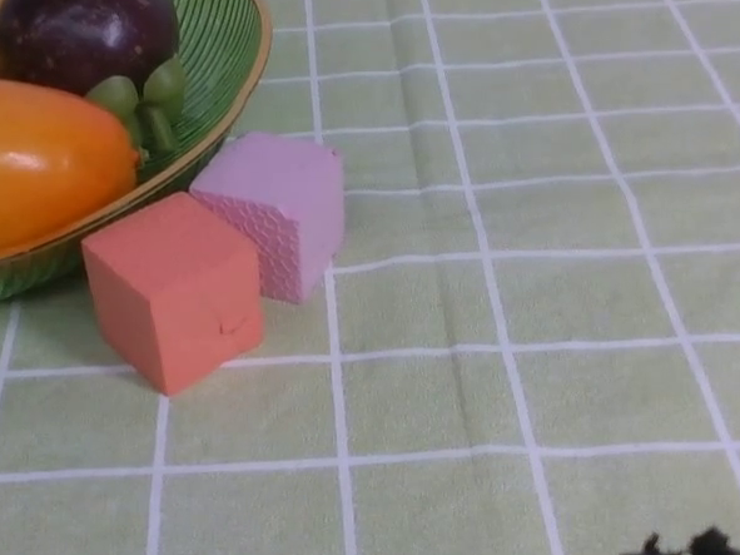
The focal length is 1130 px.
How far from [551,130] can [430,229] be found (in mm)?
71

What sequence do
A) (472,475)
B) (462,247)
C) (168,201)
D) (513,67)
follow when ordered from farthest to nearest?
(513,67) > (462,247) > (168,201) > (472,475)

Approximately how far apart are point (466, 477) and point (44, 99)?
0.526 ft

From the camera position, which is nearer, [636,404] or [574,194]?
[636,404]

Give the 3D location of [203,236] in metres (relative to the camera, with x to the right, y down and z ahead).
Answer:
(-0.045, -0.011, 0.306)

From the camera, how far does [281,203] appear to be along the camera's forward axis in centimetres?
31.9

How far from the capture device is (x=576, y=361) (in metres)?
0.319

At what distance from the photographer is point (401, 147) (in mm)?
404

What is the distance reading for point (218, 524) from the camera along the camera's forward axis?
10.74 inches

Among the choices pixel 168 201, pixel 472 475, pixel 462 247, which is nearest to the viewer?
pixel 472 475

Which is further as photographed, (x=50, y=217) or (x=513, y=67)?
(x=513, y=67)

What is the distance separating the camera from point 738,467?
0.290m

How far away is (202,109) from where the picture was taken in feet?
1.288

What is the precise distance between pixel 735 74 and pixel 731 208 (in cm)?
8.4

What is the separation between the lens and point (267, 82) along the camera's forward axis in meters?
0.440

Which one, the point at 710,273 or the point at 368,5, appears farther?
the point at 368,5

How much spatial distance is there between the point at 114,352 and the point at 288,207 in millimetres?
65

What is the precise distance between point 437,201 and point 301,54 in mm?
112

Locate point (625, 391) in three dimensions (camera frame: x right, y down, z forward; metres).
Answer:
(0.067, 0.031, 0.310)

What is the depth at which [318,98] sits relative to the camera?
429 millimetres

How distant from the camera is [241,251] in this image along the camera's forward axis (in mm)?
301

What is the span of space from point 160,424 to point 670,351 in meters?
0.140

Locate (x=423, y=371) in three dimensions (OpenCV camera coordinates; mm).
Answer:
(15, 26, 315)
